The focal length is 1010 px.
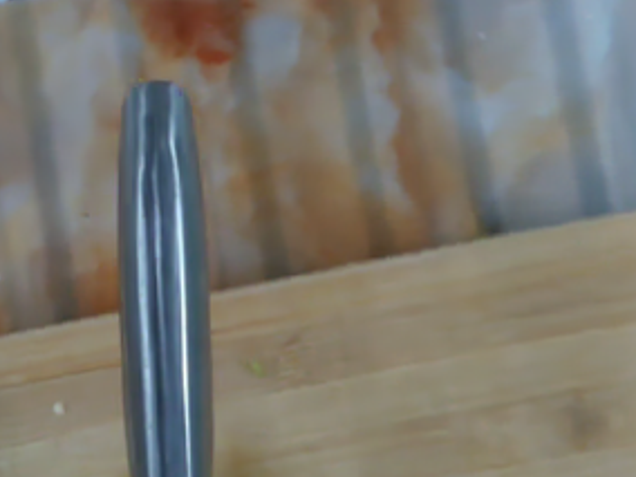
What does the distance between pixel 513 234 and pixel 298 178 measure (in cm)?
8.0

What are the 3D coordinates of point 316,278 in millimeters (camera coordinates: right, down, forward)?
(0, 15, 368)

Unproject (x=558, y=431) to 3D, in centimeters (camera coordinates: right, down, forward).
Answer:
(8.4, 6.8, 37.1)

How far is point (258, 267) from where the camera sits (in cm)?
38.2

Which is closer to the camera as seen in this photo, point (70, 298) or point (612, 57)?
point (70, 298)

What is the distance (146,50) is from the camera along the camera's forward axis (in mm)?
387

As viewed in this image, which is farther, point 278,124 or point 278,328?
point 278,124

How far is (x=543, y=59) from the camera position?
0.401 meters

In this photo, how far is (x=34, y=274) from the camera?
373 millimetres

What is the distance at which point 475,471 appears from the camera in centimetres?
36.6

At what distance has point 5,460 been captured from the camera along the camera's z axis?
34.8 centimetres

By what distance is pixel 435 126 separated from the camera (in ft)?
1.294

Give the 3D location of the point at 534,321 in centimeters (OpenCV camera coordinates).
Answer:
(7.6, 3.0, 37.4)

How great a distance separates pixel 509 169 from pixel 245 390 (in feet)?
0.429

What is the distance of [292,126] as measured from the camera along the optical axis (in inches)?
15.31

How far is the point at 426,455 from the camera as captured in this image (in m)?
0.365

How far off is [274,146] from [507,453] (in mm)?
140

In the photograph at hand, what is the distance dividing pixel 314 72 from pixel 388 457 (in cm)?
14.6

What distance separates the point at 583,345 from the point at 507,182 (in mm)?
66

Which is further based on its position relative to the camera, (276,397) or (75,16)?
(75,16)

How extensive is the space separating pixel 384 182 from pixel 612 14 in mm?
108
